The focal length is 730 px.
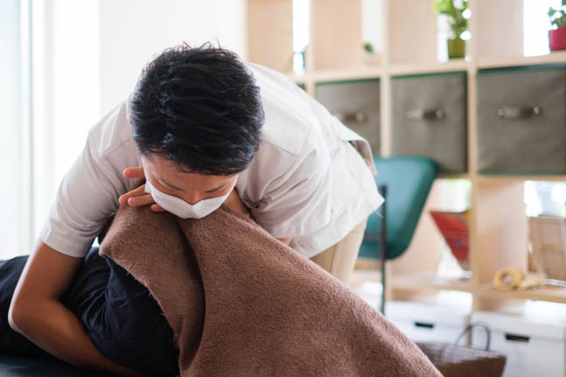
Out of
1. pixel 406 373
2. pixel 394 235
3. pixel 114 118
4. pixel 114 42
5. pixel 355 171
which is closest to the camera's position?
pixel 406 373

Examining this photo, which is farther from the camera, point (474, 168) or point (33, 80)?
point (33, 80)

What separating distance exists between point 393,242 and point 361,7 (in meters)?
1.38

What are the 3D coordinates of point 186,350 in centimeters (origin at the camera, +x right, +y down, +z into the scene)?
(-14, 24, 109)

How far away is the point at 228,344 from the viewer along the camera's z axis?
105cm

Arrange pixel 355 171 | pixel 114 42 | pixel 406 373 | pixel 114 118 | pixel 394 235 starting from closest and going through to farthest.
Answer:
1. pixel 406 373
2. pixel 114 118
3. pixel 355 171
4. pixel 394 235
5. pixel 114 42

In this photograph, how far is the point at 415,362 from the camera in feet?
3.35

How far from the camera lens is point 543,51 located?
9.50ft

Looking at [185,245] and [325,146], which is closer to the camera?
[185,245]

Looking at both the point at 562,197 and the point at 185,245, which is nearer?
the point at 185,245

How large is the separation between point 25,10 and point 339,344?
296cm

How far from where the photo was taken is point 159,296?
109 centimetres

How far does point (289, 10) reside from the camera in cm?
345

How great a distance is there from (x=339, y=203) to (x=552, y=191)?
1.57 m

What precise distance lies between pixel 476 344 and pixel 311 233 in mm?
1397

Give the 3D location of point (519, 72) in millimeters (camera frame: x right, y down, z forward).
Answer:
(814, -401, 2554)

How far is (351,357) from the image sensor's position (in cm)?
101

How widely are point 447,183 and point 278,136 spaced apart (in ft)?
7.97

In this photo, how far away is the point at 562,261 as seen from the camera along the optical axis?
264 centimetres

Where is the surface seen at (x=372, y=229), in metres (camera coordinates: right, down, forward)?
(0.32, 0.15, 2.64)

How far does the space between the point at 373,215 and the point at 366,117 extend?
471 millimetres

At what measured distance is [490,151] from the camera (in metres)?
2.62

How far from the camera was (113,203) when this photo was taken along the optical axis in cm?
128
